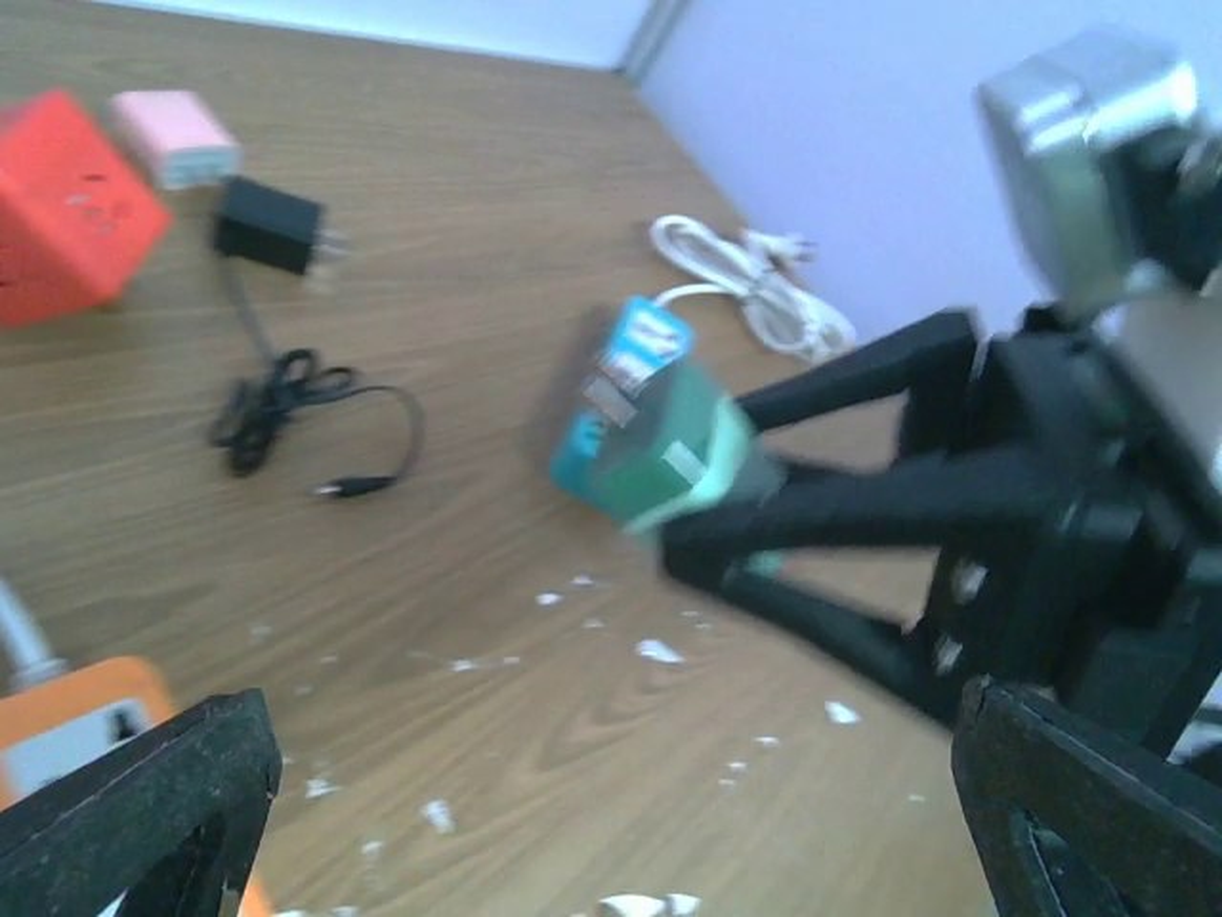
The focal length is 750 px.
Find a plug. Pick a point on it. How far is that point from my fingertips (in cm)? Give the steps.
Where the fingertips would meet: pixel (614, 735), depth ≈ 9.5 cm
Plug: pixel (264, 224), depth ≈ 37.1 cm
Ahead = object depth − fingertip depth = 37.1 − 9.5 = 27.6 cm
Right of the fingertips ≈ -17.2 cm
Down from the fingertips ≈ -15.5 cm
Distance = √(ahead² + right² + down²) = √(27.6² + (-17.2)² + (-15.5)²) = 36.0 cm
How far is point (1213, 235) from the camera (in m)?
0.116
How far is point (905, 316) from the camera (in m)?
0.695
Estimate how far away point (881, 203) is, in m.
0.684
